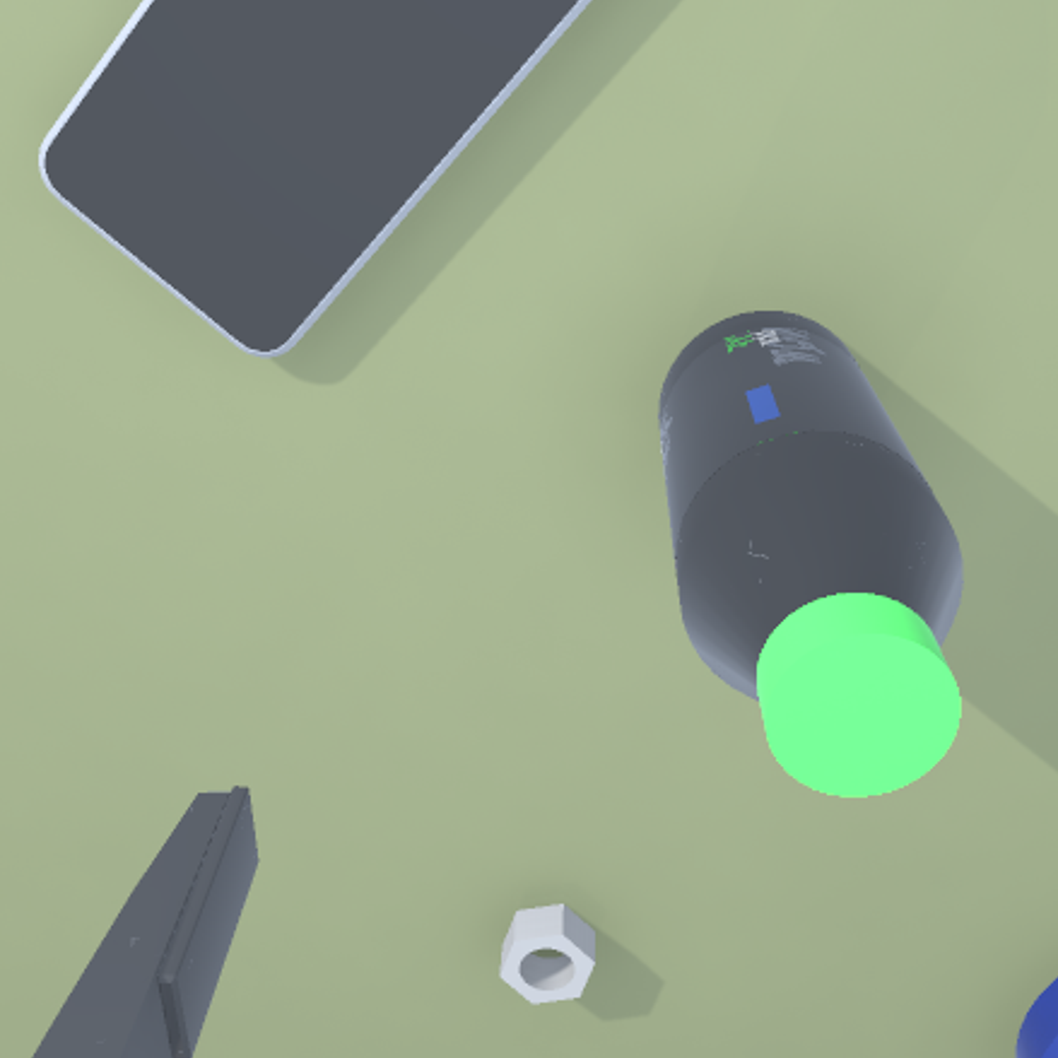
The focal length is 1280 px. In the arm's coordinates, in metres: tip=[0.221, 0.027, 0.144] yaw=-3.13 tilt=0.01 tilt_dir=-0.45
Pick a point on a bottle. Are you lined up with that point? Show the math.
Bottle: pixel (810, 553)
Spot straight below the gripper: (682, 303)
Offset right in the picture ~ 0.016 m
Offset up in the picture ~ -0.011 m
Picture right, in the arm's axes = (cos(yaw), sin(yaw)) = (cos(-3.13), sin(-3.13)) = (-1.000, -0.012)
Picture up, in the arm's axes = (-sin(yaw), cos(yaw)) = (0.012, -1.000)
Move = offset right * picture right + offset up * picture up = 0.016 * (-1.000, -0.012) + (-0.011) * (0.012, -1.000) = (-0.016, 0.011) m
Target = tip + move = (0.221, 0.027) + (-0.016, 0.011) = (0.205, 0.038) m
Length of the move = sqrt((-0.016)**2 + 0.011**2) = 0.019 m
Lined up (within 0.02 m)? 0.019 < 0.02, so yes
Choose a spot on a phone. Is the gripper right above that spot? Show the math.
Phone: pixel (287, 128)
Spot straight below the gripper: (682, 303)
Offset right in the picture ~ -0.090 m
Offset up in the picture ~ 0.040 m
Picture right, in the arm's axes = (cos(yaw), sin(yaw)) = (cos(-3.13), sin(-3.13)) = (-1.000, -0.012)
Picture up, in the arm's axes = (-sin(yaw), cos(yaw)) = (0.012, -1.000)
Move = offset right * picture right + offset up * picture up = -0.090 * (-1.000, -0.012) + 0.040 * (0.012, -1.000) = (0.090, -0.039) m
Target = tip + move = (0.221, 0.027) + (0.090, -0.039) = (0.311, -0.012) m
Length of the move = sqrt(0.090**2 + (-0.039)**2) = 0.098 m
Lined up (within 0.02 m)? 0.098 >= 0.02, so no
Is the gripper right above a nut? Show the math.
Nut: pixel (543, 970)
Spot straight below the gripper: (682, 303)
Offset right in the picture ~ -0.033 m
Offset up in the picture ~ -0.210 m
Picture right, in the arm's axes = (cos(yaw), sin(yaw)) = (cos(-3.13), sin(-3.13)) = (-1.000, -0.012)
Picture up, in the arm's axes = (-sin(yaw), cos(yaw)) = (0.012, -1.000)
Move = offset right * picture right + offset up * picture up = -0.033 * (-1.000, -0.012) + (-0.210) * (0.012, -1.000) = (0.030, 0.210) m
Target = tip + move = (0.221, 0.027) + (0.030, 0.210) = (0.251, 0.237) m
Length of the move = sqrt(0.030**2 + 0.210**2) = 0.212 m
Lined up (within 0.02 m)? 0.212 >= 0.02, so no
